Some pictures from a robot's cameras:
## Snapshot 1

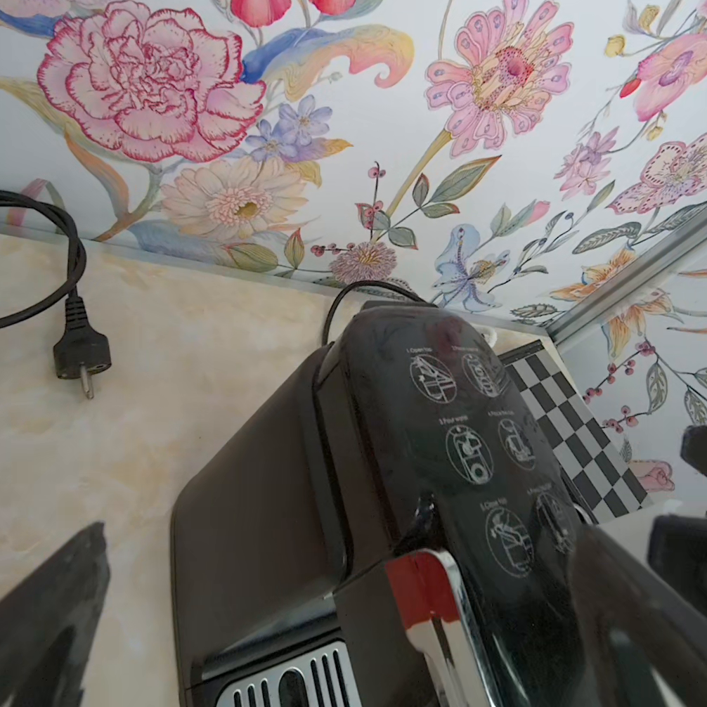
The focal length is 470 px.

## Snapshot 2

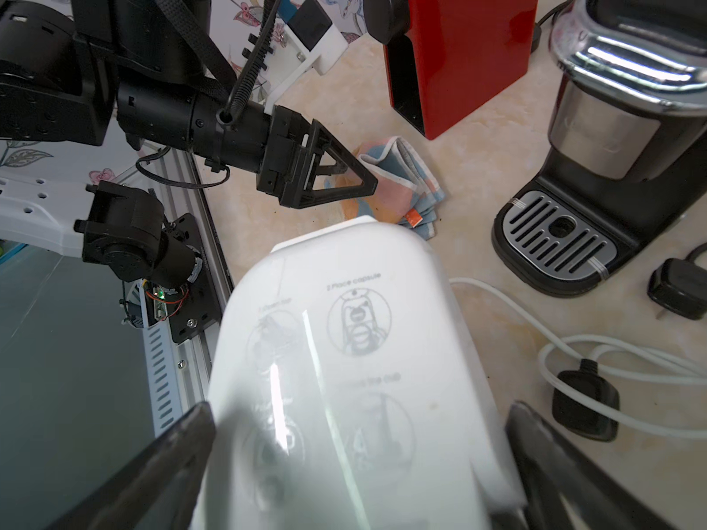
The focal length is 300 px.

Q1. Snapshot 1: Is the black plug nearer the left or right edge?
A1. left

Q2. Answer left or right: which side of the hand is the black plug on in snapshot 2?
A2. right

